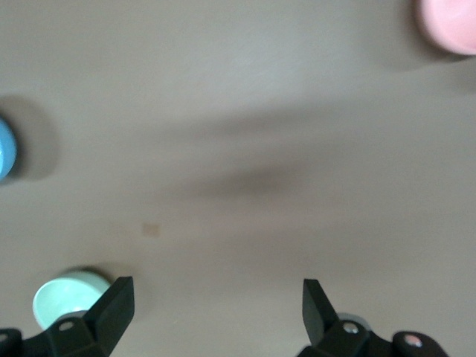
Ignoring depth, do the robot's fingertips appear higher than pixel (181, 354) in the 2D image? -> yes
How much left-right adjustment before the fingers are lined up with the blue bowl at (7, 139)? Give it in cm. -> left by 33.4
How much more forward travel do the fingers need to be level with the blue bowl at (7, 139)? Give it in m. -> 0.278
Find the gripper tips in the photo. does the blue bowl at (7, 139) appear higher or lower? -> higher
